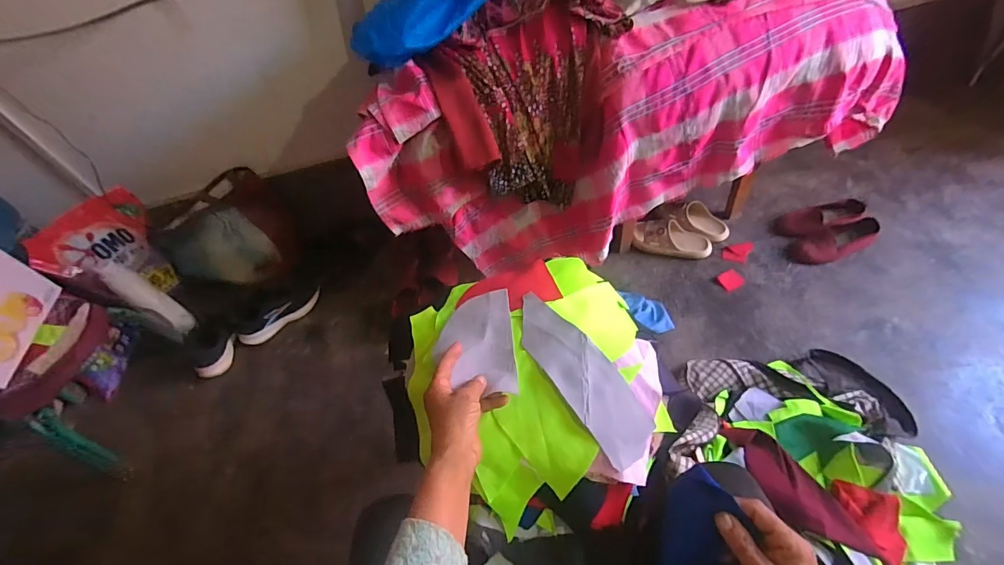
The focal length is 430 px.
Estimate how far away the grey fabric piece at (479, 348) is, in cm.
54.3
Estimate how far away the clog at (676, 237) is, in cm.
118.5
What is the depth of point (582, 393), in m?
0.495
